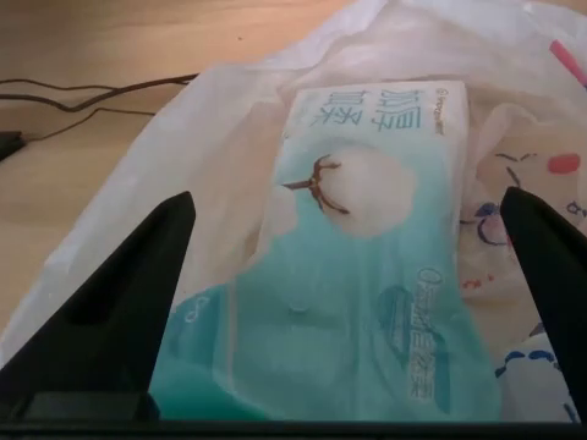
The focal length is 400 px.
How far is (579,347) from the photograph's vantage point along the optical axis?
82mm

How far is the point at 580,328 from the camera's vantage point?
3.21 inches

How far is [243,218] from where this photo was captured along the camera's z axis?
25.4 cm

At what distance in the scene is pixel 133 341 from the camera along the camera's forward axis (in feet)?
0.279

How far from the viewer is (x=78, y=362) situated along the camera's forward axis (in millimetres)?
71

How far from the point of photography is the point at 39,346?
7.3 centimetres

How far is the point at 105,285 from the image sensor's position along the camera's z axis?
8.6cm

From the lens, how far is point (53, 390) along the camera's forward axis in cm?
6.7
